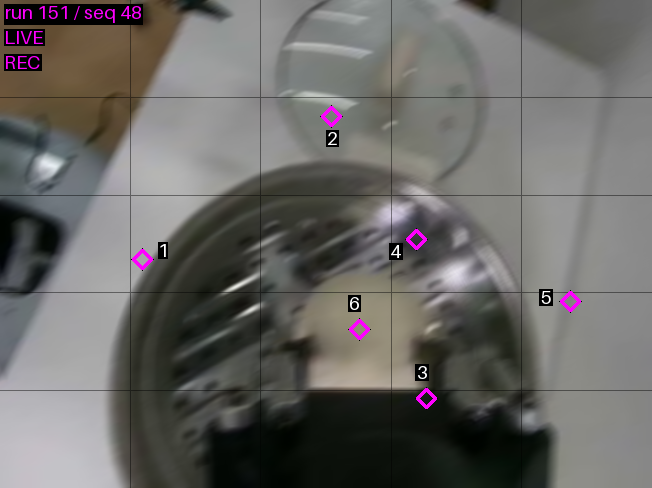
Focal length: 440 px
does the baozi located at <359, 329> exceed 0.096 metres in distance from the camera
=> yes
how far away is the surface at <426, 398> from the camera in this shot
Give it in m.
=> approx. 0.154 metres
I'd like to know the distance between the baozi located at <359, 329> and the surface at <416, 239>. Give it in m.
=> approx. 0.163 metres
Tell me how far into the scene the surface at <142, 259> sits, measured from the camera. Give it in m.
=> approx. 0.497 metres
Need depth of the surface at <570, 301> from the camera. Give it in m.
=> approx. 0.567 metres
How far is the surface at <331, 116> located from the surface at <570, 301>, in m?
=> approx. 0.402 metres
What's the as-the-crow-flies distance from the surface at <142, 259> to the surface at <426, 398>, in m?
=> approx. 0.422 metres
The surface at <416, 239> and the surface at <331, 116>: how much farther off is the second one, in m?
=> approx. 0.180 metres
